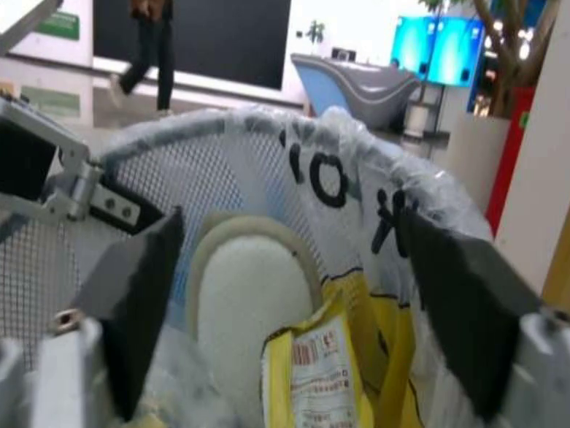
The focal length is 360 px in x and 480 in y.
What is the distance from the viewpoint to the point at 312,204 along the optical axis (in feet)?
0.626

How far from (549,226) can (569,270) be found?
769 millimetres

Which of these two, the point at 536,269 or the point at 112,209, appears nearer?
the point at 112,209

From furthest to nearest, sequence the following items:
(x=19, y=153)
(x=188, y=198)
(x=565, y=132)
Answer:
(x=565, y=132)
(x=188, y=198)
(x=19, y=153)

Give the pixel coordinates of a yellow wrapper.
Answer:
(319, 394)

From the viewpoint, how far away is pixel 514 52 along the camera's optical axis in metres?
1.505

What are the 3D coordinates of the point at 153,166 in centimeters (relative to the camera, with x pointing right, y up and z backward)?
(-7.5, 2.0, -19.8)

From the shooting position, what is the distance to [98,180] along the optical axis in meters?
0.186

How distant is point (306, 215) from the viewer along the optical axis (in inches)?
7.61

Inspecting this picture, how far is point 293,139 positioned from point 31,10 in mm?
133

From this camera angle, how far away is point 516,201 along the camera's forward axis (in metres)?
1.157

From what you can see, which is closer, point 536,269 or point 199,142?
point 199,142

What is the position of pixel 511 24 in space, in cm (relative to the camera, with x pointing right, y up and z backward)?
(91.9, 57.6, -149.3)

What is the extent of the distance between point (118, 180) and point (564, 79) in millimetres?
1248

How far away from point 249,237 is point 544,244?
46.77 inches

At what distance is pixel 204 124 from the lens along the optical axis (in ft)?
0.642

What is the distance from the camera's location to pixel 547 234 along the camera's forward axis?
1.070 meters

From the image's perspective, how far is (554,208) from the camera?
3.450 feet
